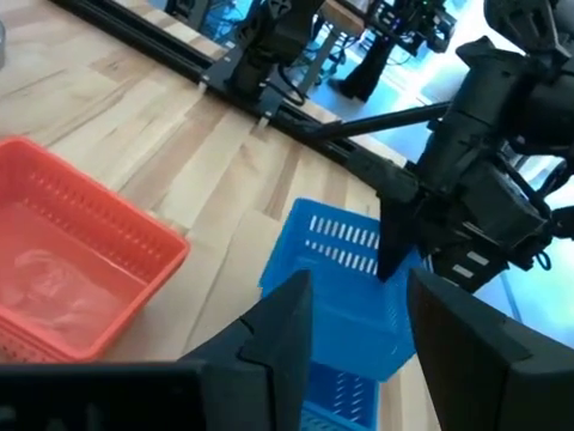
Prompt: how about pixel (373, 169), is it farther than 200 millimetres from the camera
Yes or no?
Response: Yes.

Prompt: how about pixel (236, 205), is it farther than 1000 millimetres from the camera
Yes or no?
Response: No.

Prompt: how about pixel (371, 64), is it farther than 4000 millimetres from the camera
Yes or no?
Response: No.

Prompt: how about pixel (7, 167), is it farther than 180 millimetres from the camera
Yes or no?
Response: Yes.

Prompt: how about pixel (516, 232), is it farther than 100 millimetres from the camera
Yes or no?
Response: Yes.

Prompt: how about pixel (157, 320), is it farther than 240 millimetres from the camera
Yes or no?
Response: Yes.

